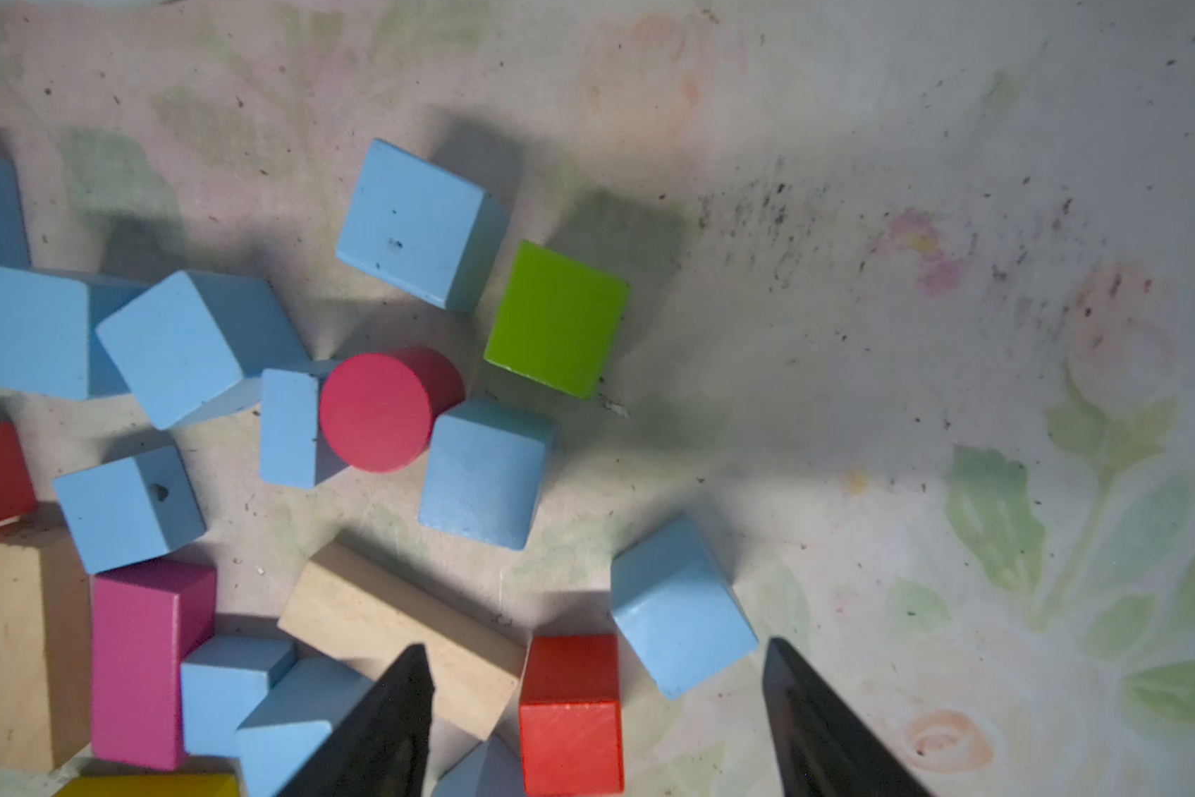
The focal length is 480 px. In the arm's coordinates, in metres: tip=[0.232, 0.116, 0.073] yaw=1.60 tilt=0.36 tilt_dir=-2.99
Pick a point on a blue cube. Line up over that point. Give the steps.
Blue cube: pixel (679, 605)
Where the gripper would land: (597, 530)
Error right in the picture ≈ 0.023 m
Error up in the picture ≈ -0.008 m
Picture right, in the arm's axes = (cos(yaw), sin(yaw)) = (cos(1.60), sin(1.60)) = (-0.029, 1.000)
Picture up, in the arm's axes = (-sin(yaw), cos(yaw)) = (-1.000, -0.029)
Move = error right × picture right + error up × picture up = 0.023 × (-0.029, 1.000) + (-0.008) × (-1.000, -0.029) = (0.007, 0.023) m
Target = tip + move = (0.232, 0.116) + (0.007, 0.023) = (0.239, 0.139) m
Length of the move = √(0.007² + 0.023²) = 0.024 m
Lined up before the move (within 0.02 m)? 0.024 ≥ 0.02, so no
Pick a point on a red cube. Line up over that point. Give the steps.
Red cube: pixel (570, 704)
Where the gripper would land: (597, 530)
Error right in the picture ≈ -0.007 m
Error up in the picture ≈ -0.037 m
Picture right, in the arm's axes = (cos(yaw), sin(yaw)) = (cos(1.60), sin(1.60)) = (-0.029, 1.000)
Picture up, in the arm's axes = (-sin(yaw), cos(yaw)) = (-1.000, -0.029)
Move = error right × picture right + error up × picture up = -0.007 × (-0.029, 1.000) + (-0.037) × (-1.000, -0.029) = (0.037, -0.006) m
Target = tip + move = (0.232, 0.116) + (0.037, -0.006) = (0.269, 0.110) m
Length of the move = √(0.037² + (-0.006)²) = 0.037 m
Lined up before the move (within 0.02 m)? 0.037 ≥ 0.02, so no
